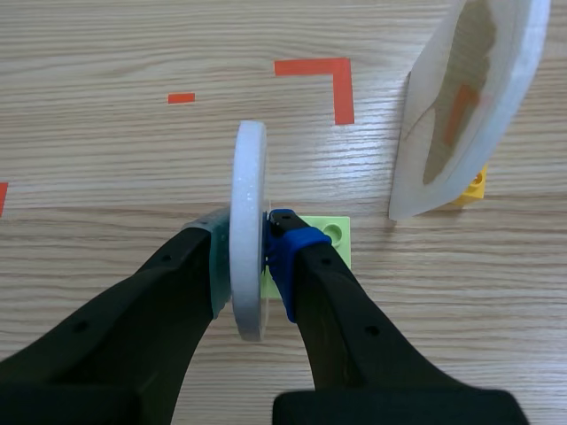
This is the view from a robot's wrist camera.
Prompt: Camera-to-pixel (x=318, y=100) range?
Response: 20.1 centimeters

Prompt: Any idea how far pixel (x=382, y=175) is from the white disc seen at (x=249, y=204)?
Response: 12.3 centimeters

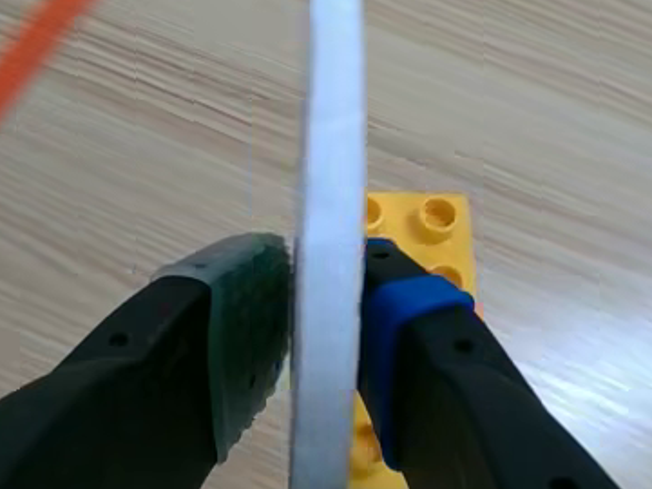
Prompt: Camera-to-pixel (x=410, y=138) range?
Response: 30.4 centimeters

Prompt: Any idea how far pixel (x=410, y=138) is from pixel (x=46, y=19)?
Response: 16.9 centimeters

